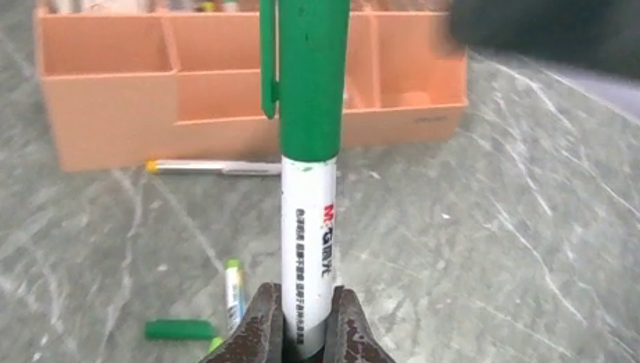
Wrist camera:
**Question:** How far off is the spot at 0,263 from whoever took this picture?
**Answer:** roughly 15.3 inches

**Question:** Now find how far the spot at 590,46 is from the spot at 90,305.
**Answer:** roughly 13.8 inches

**Question:** The spot at 590,46 is how far from the camera?
**Answer:** roughly 4.1 inches

**Question:** From the viewpoint of this shot, is the spot at 381,7 under 50 inches away?
**Answer:** yes

**Question:** In the actual world, the spot at 0,263 is how far from the spot at 60,81?
**Answer:** roughly 4.8 inches

**Question:** distance the spot at 75,89 and the spot at 381,7
**Answer:** roughly 13.9 inches

**Question:** depth from camera for the spot at 75,89
**Answer:** roughly 15.4 inches

